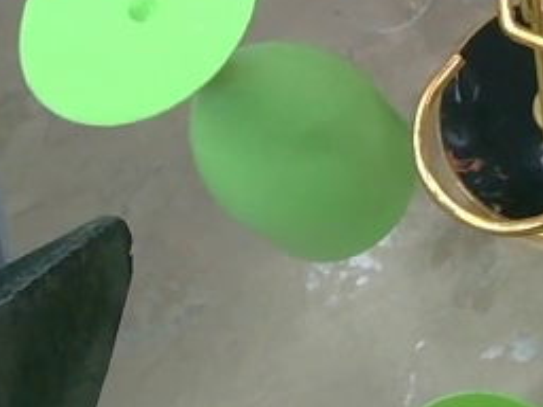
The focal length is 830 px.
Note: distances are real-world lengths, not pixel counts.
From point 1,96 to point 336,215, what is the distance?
417 mm

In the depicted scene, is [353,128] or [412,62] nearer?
[353,128]

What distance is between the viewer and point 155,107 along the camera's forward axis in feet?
0.74

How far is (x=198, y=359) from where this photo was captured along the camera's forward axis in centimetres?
54.6

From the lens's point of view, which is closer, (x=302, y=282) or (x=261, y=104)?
(x=261, y=104)

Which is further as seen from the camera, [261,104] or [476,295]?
[476,295]

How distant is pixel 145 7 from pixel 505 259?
0.31 meters

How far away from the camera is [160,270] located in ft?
1.88

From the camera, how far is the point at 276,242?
351mm

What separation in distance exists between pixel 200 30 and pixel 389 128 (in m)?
0.13

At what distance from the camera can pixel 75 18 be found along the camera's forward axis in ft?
0.81

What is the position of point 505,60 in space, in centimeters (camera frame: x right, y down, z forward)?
(14.3, -8.7, 48.6)

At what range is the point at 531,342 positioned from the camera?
1.523ft

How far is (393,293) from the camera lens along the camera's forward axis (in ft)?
1.65

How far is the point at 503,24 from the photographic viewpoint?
195 millimetres

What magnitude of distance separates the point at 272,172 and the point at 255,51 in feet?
0.14

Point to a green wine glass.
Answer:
(298, 151)

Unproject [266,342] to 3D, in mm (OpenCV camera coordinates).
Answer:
(-1, 84, 530)
